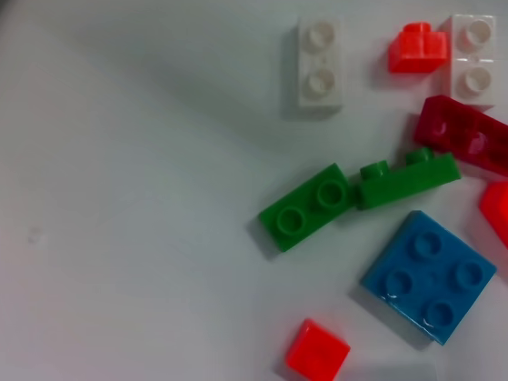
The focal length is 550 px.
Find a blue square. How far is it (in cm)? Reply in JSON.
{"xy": [429, 276], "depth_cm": 17.8}
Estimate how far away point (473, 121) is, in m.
0.18
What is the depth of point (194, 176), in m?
0.19
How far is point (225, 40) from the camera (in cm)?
19.4
